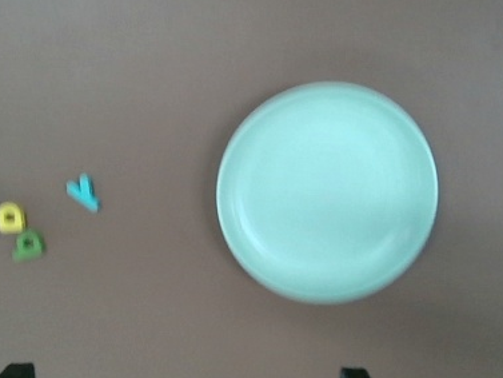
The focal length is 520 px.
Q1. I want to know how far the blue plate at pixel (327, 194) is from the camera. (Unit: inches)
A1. 19.1 inches

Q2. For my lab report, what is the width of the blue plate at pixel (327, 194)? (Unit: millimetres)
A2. 197 millimetres

